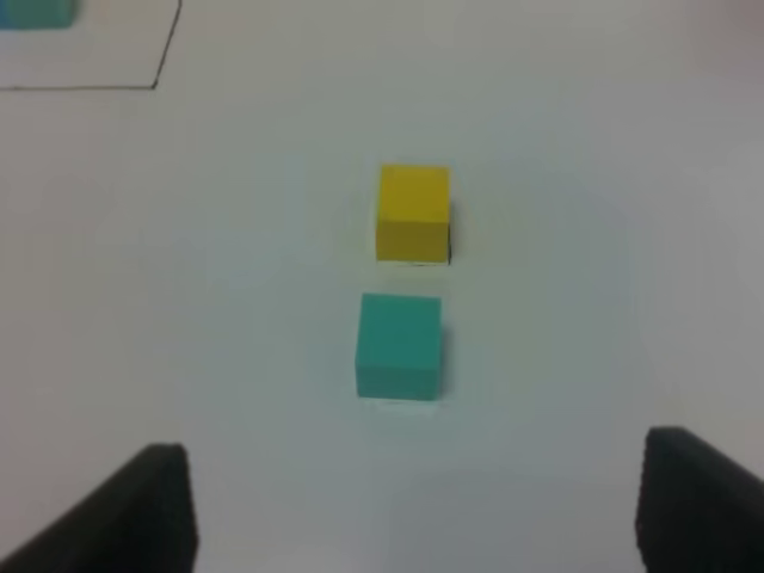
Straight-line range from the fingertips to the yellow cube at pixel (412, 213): 29 centimetres.
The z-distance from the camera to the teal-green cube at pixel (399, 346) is 35 centimetres.
